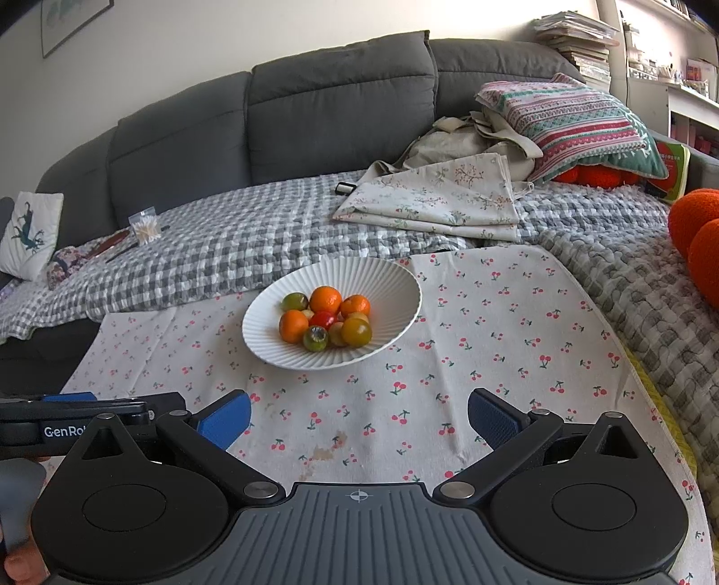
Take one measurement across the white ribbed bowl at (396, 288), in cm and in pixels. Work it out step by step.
Real size ≈ 21.1 cm
Edges: (247, 348), (416, 280)
Size in pixels = sqrt((416 - 247)^2 + (348 - 280)^2) = 182 px
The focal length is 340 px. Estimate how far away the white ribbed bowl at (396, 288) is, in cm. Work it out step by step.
Depth = focal length * real size / size in pixels = 340 * 21.1 / 182 = 39.4 cm
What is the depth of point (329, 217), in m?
0.577
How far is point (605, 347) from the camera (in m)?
0.280
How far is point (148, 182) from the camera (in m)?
0.924
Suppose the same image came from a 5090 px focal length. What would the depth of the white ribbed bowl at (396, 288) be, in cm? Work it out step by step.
Depth = focal length * real size / size in pixels = 5090 * 21.1 / 182 = 590.1 cm
